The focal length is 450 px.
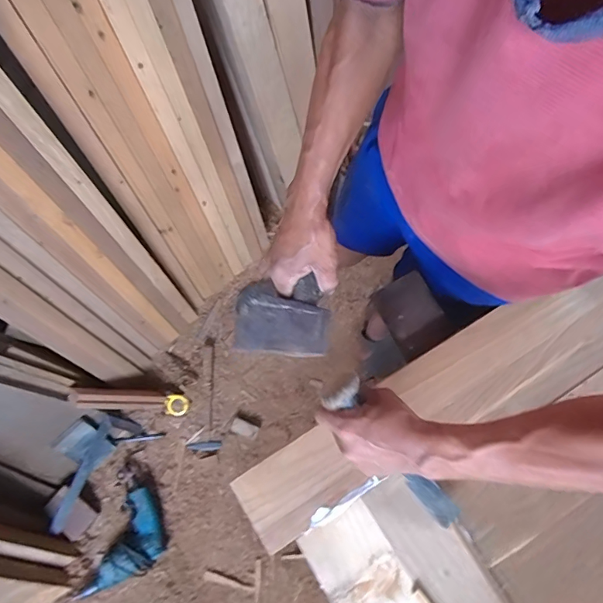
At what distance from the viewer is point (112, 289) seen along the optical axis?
99.3cm

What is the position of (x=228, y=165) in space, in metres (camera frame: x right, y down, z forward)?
(-0.172, -0.320, 1.048)

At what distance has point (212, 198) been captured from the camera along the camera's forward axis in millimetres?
1074

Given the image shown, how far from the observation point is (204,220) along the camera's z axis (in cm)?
109.9

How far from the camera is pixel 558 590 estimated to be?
57.0 cm

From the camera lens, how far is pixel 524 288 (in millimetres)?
573

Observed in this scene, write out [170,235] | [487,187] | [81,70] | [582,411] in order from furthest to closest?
[170,235], [81,70], [582,411], [487,187]

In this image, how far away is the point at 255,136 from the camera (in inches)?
46.28

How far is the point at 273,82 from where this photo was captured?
1.054 meters

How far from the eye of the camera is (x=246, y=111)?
1108mm

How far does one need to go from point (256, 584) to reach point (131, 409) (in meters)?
0.539

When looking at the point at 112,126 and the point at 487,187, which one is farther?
the point at 112,126

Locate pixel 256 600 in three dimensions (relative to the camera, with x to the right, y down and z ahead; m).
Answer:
(-0.110, 0.736, 1.098)

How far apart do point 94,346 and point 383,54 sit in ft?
2.844

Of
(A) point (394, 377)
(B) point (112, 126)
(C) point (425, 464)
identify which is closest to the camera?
(C) point (425, 464)

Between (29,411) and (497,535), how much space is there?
0.997 m

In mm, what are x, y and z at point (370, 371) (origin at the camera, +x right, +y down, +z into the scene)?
(196, 199, 1262)

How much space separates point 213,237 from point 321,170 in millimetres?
712

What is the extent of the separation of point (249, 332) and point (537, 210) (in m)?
0.336

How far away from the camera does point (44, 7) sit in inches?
26.91

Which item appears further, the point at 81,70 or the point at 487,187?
the point at 81,70

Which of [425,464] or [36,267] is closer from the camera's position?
[425,464]

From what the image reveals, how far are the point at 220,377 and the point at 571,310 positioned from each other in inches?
34.79
